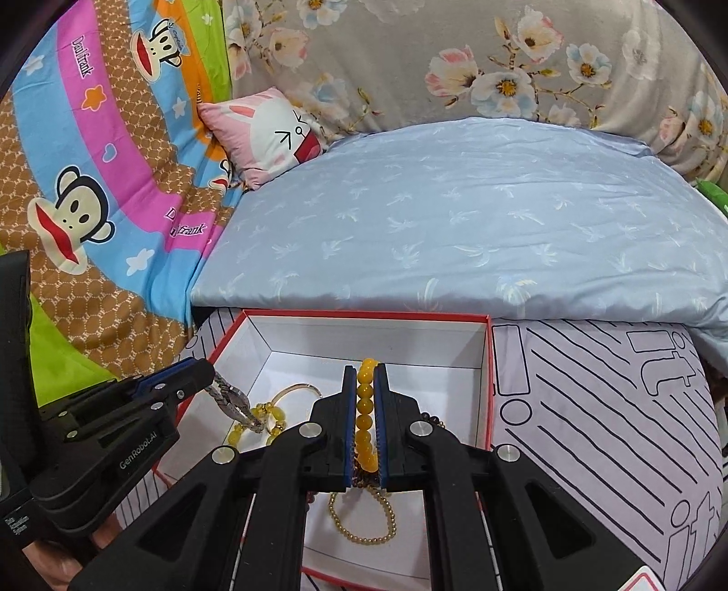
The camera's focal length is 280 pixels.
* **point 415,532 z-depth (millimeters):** 143
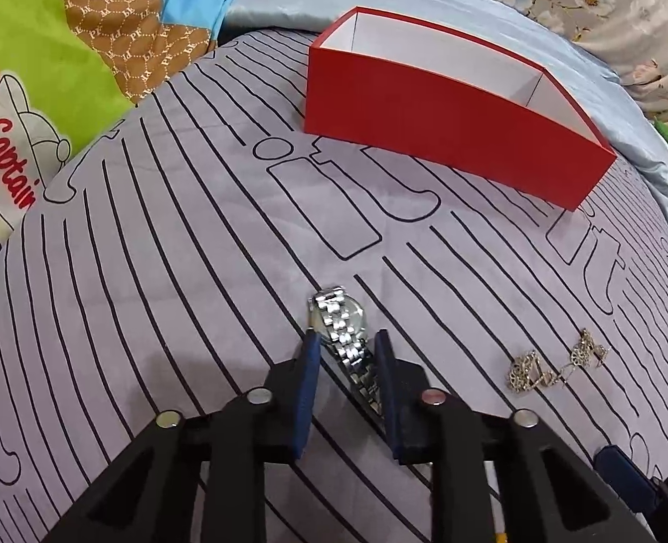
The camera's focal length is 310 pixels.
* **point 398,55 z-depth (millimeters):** 274
